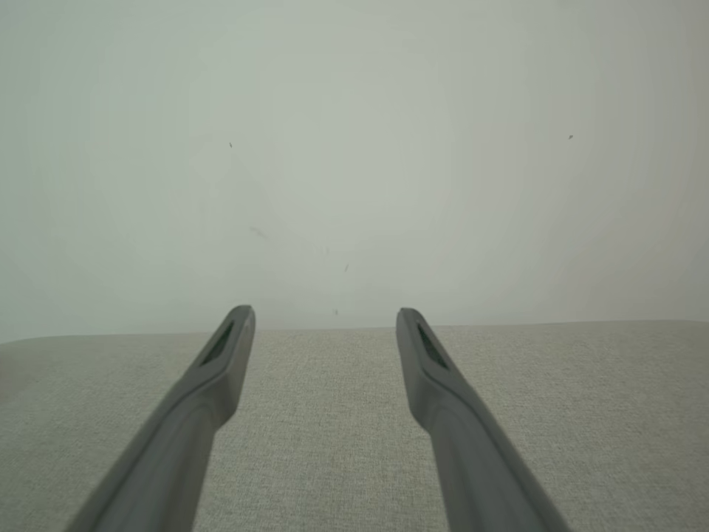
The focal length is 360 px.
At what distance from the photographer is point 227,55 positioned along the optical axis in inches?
24.19

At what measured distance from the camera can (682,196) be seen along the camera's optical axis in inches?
23.90

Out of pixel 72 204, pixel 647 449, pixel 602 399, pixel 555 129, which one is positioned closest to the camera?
pixel 647 449

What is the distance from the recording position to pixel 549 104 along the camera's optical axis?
0.592 meters

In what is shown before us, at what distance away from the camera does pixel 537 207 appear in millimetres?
632

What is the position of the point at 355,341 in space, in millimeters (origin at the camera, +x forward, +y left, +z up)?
(416, -1, -87)

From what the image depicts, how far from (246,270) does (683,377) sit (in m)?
0.637

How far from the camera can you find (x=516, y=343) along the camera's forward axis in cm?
37.7

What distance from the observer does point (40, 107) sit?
0.655 m

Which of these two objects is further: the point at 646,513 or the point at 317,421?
the point at 317,421

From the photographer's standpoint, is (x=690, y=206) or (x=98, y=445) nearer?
(x=98, y=445)

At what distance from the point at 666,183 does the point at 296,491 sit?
706 millimetres

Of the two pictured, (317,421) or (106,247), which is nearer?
(317,421)

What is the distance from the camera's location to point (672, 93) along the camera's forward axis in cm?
57.2

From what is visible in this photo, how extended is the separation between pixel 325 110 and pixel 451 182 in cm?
24.1

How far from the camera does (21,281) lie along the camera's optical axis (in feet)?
2.505

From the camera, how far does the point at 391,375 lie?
1.129 ft

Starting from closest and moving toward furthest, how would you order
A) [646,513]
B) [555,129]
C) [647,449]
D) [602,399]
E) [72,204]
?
[646,513] < [647,449] < [602,399] < [555,129] < [72,204]

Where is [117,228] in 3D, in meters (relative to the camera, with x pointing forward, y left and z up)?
(0.711, 0.477, 0.076)

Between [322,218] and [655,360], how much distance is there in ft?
1.642

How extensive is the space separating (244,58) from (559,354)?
0.625 meters

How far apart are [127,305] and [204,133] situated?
16.00 inches

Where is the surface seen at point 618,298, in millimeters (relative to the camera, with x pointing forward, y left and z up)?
(661, -463, -59)
